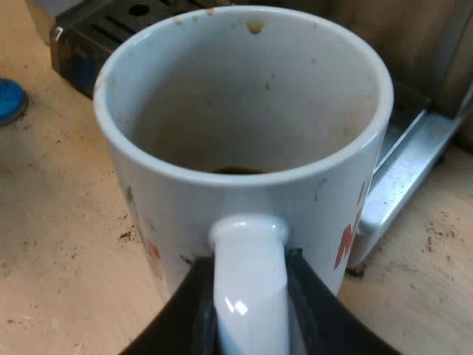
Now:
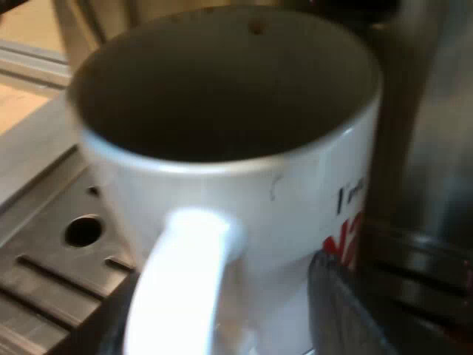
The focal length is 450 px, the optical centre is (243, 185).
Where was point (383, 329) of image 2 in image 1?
on the gripper
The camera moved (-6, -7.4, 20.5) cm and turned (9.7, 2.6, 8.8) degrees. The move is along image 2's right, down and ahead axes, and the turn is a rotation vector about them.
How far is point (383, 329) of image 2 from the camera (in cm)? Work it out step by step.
Same point in image 1: it moves with the camera, so can't triangulate
Estimated depth ≈ 8.0 cm
